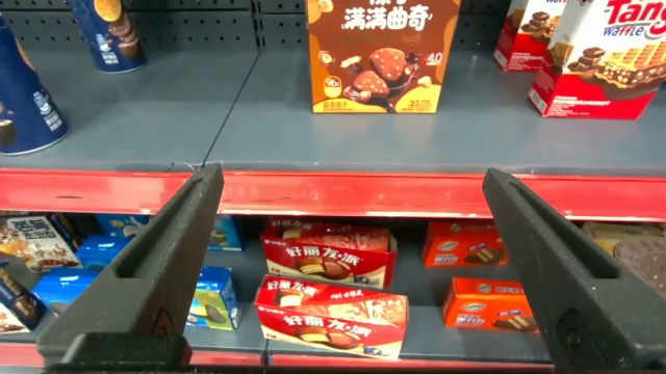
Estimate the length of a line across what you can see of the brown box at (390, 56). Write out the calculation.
Real span ≈ 13.7 cm
Edge pixels: (309, 56), (447, 56)
Span in the image = 447 − 309 = 138 px
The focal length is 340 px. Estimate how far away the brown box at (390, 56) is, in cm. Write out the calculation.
Distance = focal length × real span ÷ span in the image = 340 × 13.7 ÷ 138 = 33.8 cm
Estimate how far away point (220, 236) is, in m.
0.741
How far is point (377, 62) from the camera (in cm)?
34.0
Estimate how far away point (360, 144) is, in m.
0.334
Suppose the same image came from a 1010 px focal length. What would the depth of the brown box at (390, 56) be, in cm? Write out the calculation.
Distance = focal length × real span ÷ span in the image = 1010 × 13.7 ÷ 138 = 100.3 cm
